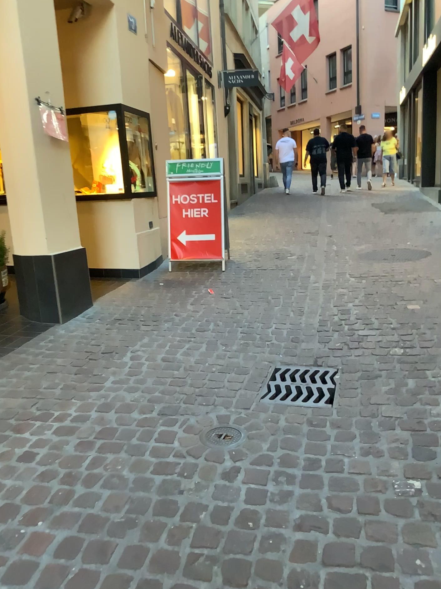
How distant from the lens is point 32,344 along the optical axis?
135 inches

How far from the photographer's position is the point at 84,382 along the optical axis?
280cm

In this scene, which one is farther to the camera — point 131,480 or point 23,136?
point 23,136

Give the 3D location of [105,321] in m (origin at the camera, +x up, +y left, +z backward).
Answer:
(-0.20, 0.88, -3.82)

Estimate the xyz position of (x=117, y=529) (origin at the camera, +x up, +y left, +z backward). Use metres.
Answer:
(-0.78, 0.34, -1.66)

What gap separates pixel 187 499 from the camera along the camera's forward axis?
1.80 meters

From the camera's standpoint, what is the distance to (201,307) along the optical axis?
159 inches

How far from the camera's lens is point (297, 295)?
166 inches

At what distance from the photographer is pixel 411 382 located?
2543 mm

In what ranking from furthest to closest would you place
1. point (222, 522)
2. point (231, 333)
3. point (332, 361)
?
point (231, 333), point (332, 361), point (222, 522)

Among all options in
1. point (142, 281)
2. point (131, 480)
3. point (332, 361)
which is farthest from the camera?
point (142, 281)

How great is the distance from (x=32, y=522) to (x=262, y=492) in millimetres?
801

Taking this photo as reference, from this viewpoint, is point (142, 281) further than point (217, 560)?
Yes

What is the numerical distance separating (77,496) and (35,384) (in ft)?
3.70

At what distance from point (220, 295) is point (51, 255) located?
1437mm

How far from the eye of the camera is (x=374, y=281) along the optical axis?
4.37 m

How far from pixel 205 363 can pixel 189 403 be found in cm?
50

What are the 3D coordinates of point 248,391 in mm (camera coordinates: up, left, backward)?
(-513, -146, -2650)

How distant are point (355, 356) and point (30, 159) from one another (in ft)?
8.77

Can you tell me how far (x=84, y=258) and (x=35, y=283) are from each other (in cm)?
58

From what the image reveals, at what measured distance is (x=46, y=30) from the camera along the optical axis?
3.53m

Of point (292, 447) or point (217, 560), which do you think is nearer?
point (217, 560)

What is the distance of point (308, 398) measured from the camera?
8.46 ft
